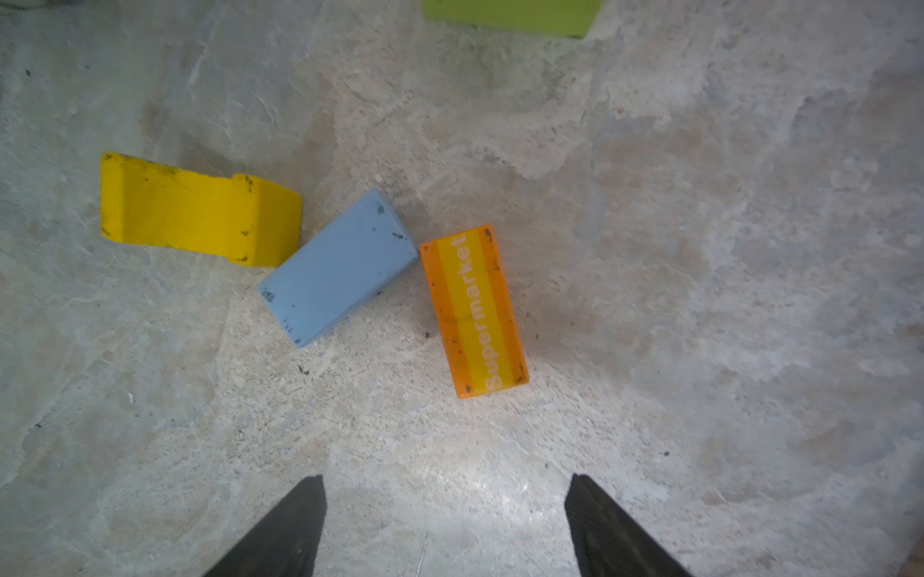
Of the yellow arch @ 200,209 and the orange block @ 474,310, the object closer to the gripper's fingertips is the orange block.
Given the location of the blue block @ 337,267, the move that brings the orange block @ 474,310 there in camera terms is 52 mm to the left, 15 mm up and 2 mm forward.
